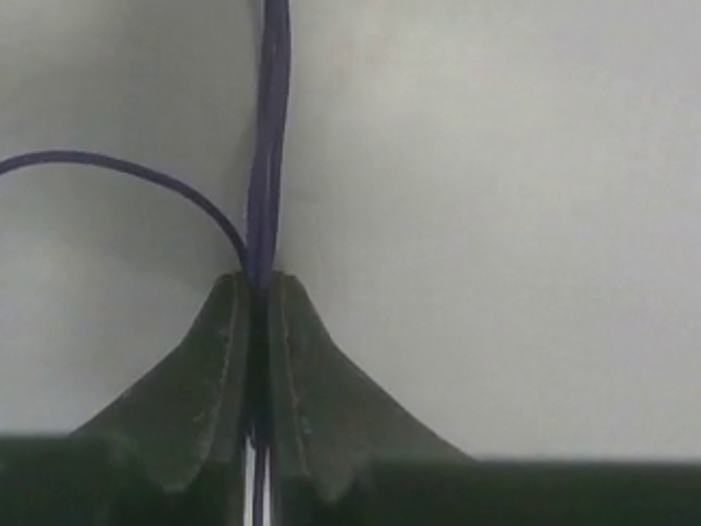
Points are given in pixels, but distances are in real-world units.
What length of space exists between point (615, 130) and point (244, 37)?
77mm

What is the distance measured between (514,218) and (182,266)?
0.067 meters

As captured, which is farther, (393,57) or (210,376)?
(393,57)

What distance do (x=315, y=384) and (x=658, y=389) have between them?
0.120m

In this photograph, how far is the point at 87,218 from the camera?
154 mm

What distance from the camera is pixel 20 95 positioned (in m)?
0.144

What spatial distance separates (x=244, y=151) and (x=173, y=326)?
3.7cm

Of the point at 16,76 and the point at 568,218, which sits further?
the point at 568,218

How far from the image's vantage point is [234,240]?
16.2 cm

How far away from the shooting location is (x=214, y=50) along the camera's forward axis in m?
0.150

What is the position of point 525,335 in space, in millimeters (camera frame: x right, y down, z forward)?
(36, 14, 181)

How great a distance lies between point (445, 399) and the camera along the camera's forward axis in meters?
0.182

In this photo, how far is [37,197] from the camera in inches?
5.93

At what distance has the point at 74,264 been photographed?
156 mm

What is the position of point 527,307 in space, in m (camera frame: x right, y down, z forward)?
(0.036, 0.008, 0.180)

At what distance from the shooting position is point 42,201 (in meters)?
0.151

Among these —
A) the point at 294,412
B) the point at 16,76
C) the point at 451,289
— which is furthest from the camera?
the point at 451,289
